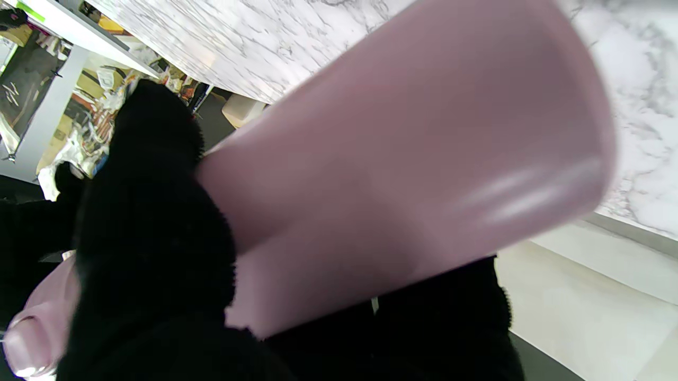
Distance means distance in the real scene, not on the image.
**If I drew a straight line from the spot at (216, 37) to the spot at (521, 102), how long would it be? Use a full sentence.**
The spot at (216, 37) and the spot at (521, 102) are 47.6 centimeters apart.

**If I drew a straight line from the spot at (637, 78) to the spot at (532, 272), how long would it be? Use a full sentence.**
The spot at (637, 78) and the spot at (532, 272) are 38.4 centimeters apart.

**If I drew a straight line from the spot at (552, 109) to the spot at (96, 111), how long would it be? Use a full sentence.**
The spot at (552, 109) and the spot at (96, 111) are 299.3 centimeters apart.

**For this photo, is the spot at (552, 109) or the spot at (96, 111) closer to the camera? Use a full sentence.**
In the comparison between the spot at (552, 109) and the spot at (96, 111), the closer to the camera is the spot at (552, 109).

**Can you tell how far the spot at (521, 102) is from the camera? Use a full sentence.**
Along the camera's viewing axis, the spot at (521, 102) is 6.3 centimeters out.

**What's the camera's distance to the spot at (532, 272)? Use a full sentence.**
The camera sees the spot at (532, 272) at a depth of 45.0 centimeters.

